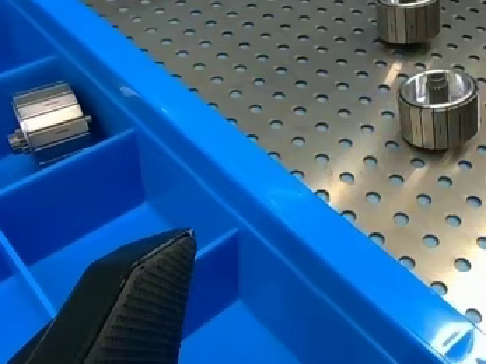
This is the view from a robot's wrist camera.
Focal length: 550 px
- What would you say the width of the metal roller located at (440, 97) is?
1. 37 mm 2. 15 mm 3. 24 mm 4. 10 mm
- 1
